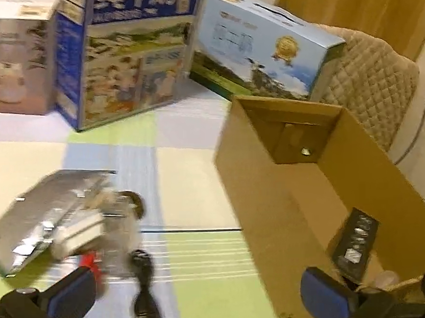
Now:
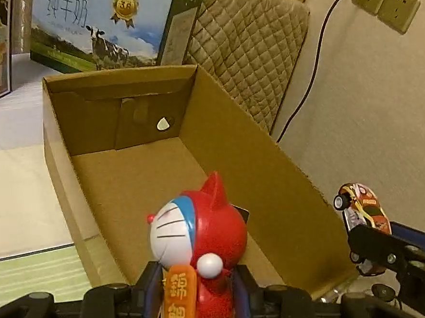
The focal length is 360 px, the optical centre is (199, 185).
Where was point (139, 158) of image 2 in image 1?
[287, 173]
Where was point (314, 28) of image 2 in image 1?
[422, 86]
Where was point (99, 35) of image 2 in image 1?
[259, 68]
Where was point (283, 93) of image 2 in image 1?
[390, 141]
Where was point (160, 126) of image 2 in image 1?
[304, 151]
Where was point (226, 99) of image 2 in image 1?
[365, 136]
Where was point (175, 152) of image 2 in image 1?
[314, 174]
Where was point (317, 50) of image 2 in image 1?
[424, 106]
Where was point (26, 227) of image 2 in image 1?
[200, 210]
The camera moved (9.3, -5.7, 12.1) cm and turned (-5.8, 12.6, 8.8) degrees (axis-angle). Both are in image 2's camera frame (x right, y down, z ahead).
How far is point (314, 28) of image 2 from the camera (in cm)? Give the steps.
Same point in image 1: (422, 86)
Lens distortion: too large to triangulate
Depth by eye ~ 85.1 cm
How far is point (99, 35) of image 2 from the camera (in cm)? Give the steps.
Same point in image 1: (259, 68)
Lens distortion: too large to triangulate
Depth by eye ~ 53.6 cm
